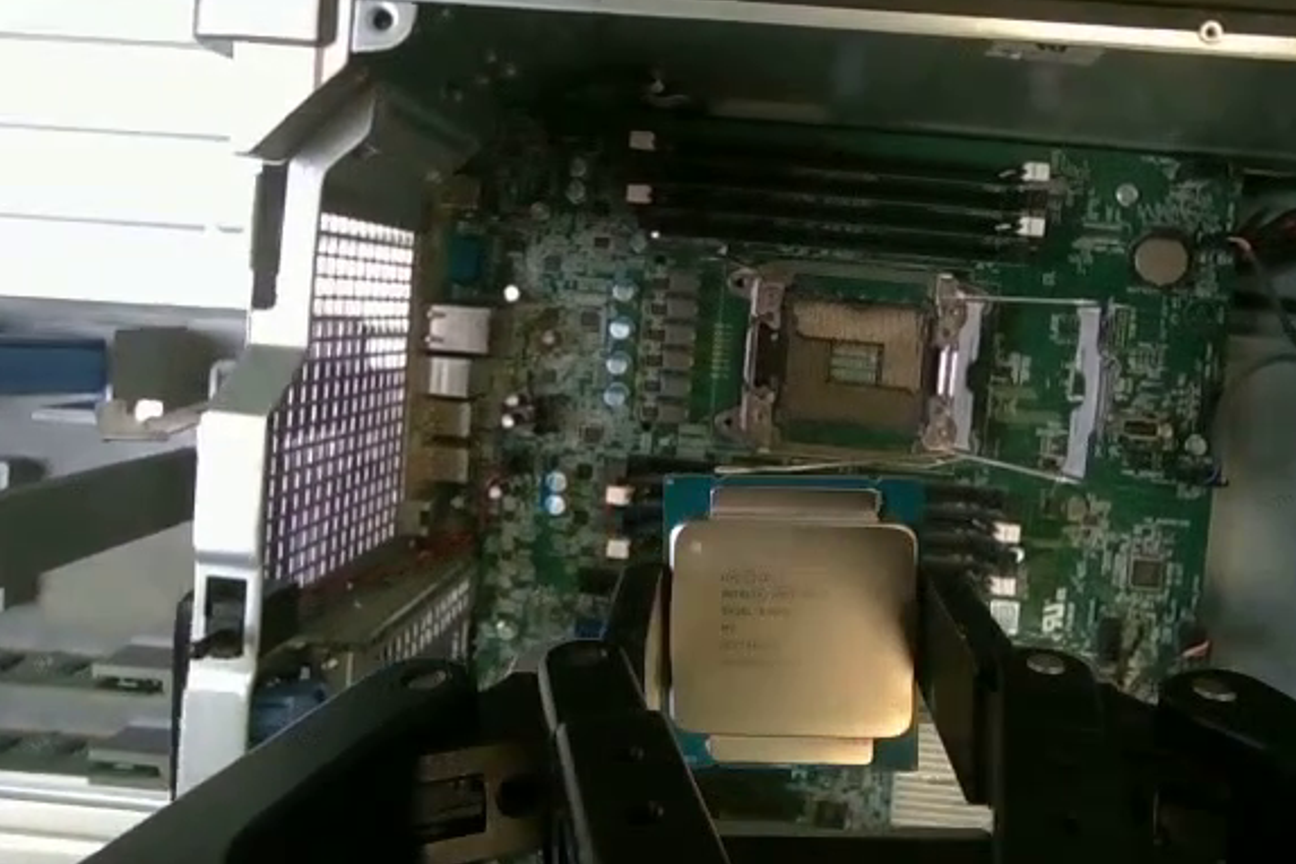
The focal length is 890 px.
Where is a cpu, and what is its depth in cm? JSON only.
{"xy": [792, 636], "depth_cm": 13.7}
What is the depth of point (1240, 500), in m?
0.351
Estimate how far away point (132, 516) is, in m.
0.341
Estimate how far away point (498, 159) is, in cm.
35.9
